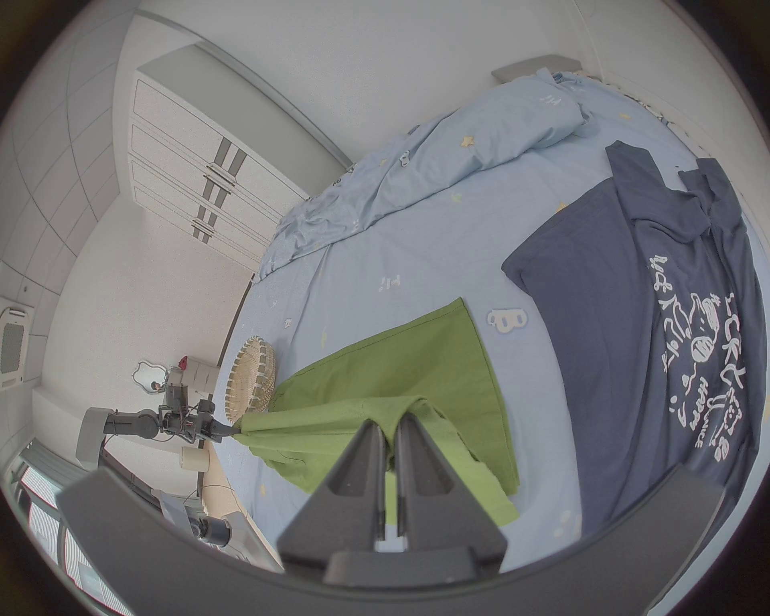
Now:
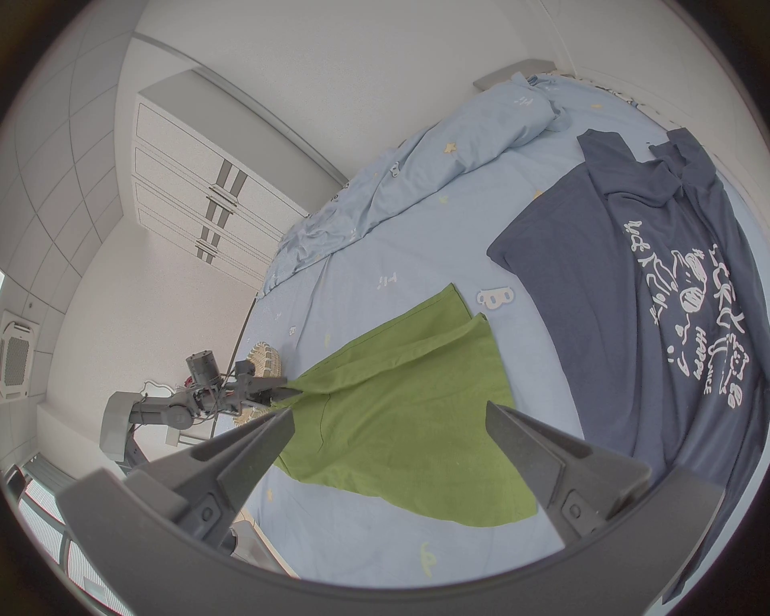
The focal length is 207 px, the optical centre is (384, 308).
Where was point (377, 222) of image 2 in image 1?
[382, 215]
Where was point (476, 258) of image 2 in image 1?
[490, 272]
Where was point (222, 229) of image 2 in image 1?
[219, 209]
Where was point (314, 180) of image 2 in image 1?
[316, 162]
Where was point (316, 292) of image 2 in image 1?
[314, 284]
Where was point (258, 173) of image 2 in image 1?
[258, 153]
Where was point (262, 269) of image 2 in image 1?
[259, 250]
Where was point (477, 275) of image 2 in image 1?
[489, 291]
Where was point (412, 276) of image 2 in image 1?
[417, 281]
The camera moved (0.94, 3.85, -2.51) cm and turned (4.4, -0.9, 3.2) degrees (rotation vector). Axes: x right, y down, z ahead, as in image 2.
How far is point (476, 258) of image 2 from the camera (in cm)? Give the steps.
In image 1: (490, 272)
Lens distortion: too large to triangulate
Depth by eye: about 31.0 cm
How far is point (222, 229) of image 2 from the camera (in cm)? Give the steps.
In image 1: (219, 209)
Lens distortion: too large to triangulate
Depth by eye: about 139.3 cm
